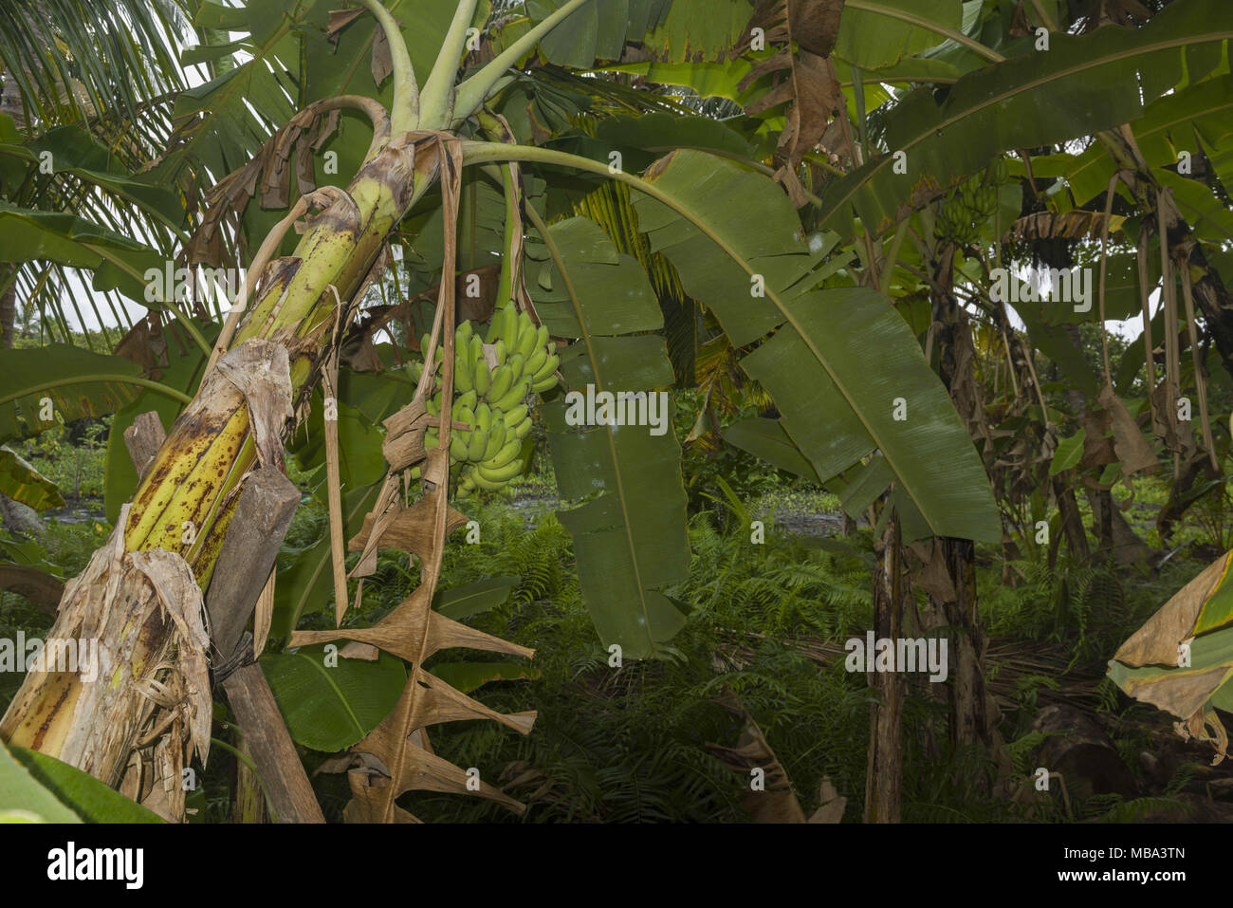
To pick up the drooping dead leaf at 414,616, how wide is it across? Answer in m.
0.46 m
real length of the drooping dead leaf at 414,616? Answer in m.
1.31 m
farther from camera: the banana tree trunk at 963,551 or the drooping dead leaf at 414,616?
the banana tree trunk
